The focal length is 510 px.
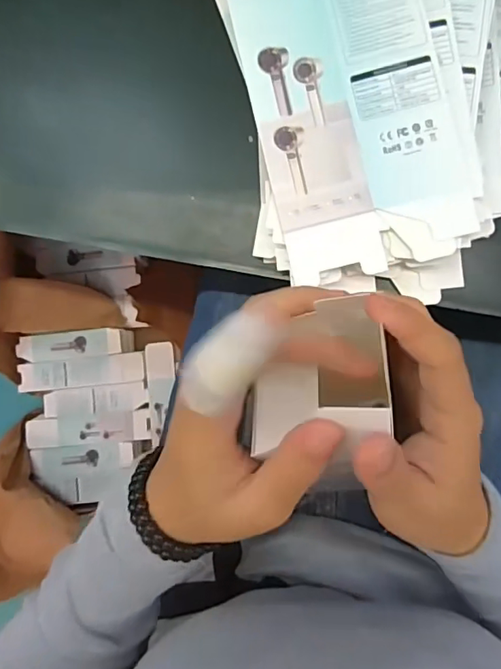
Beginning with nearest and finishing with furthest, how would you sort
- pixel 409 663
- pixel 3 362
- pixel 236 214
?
pixel 409 663 < pixel 236 214 < pixel 3 362

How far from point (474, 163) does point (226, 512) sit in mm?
240

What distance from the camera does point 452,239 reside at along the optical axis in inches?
11.68

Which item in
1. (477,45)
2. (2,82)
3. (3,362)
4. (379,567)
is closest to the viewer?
(477,45)

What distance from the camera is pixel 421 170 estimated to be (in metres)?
0.30

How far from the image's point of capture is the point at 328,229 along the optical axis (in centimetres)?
30.5

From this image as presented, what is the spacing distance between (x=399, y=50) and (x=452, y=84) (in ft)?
0.13

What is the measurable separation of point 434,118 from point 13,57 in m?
0.51

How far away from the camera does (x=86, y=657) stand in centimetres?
29.0

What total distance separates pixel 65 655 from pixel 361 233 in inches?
11.33

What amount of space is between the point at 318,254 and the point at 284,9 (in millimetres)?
154

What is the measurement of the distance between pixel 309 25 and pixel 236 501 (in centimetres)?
27.6

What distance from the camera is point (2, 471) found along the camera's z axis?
1.05 meters

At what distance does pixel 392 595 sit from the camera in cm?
39.8

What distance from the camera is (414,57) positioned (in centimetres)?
29.2

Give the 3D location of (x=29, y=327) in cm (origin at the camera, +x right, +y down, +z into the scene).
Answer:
(-46.3, -2.2, 109.7)

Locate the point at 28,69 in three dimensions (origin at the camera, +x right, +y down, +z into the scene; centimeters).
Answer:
(-25.9, -31.4, 58.8)

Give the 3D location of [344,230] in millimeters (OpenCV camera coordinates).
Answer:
(59, -65, 304)

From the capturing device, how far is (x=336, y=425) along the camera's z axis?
7.51 inches

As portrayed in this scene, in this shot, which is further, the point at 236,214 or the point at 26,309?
the point at 26,309

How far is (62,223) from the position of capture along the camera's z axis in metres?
0.68

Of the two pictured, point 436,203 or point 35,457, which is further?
point 35,457

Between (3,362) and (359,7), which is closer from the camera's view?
(359,7)
